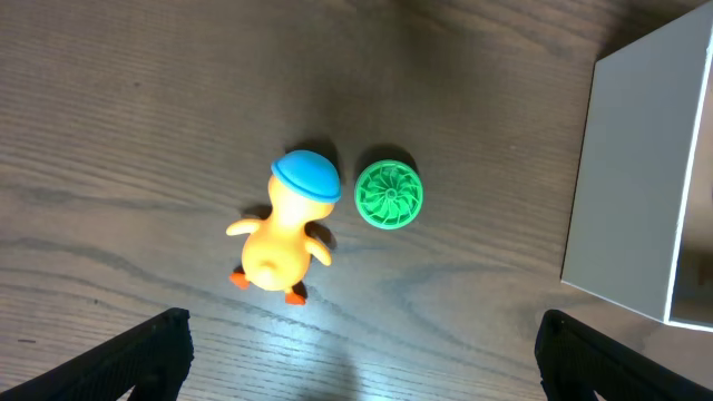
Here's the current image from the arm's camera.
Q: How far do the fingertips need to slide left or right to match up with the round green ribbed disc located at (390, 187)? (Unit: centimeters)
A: 2.4cm to the right
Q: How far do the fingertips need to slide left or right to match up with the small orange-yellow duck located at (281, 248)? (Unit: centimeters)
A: 5.4cm to the left
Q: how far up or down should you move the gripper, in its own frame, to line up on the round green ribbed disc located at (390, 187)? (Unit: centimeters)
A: 3.7cm down
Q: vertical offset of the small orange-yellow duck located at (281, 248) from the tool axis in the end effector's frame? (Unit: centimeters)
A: 6.9cm down
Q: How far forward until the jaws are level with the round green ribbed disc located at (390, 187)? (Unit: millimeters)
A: 175mm
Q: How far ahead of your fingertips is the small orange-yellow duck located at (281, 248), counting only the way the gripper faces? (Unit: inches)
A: 5.6in
